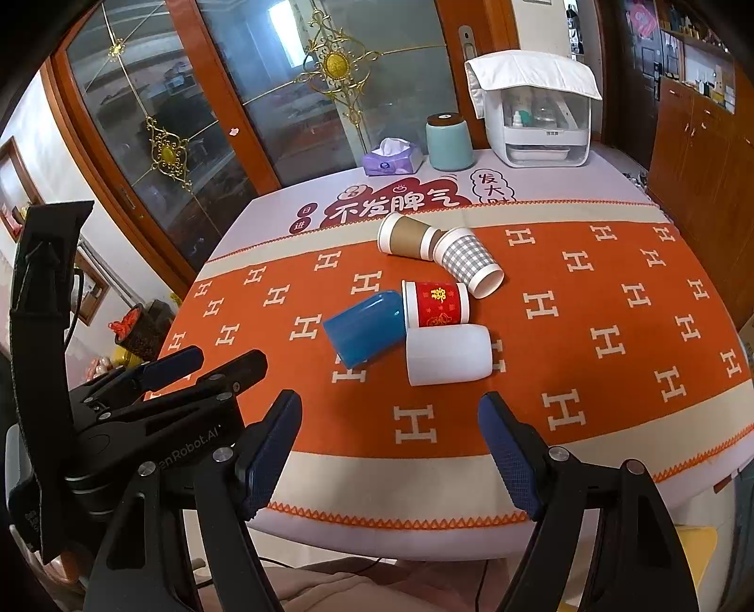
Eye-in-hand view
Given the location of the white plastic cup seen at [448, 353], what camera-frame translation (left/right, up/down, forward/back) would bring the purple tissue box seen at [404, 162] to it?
2.5 cm to the right, 43.7 cm down, 34.4 cm back
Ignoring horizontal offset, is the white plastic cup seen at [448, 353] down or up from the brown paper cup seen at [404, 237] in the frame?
down
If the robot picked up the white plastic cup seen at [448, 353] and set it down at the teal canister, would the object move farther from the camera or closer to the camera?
farther
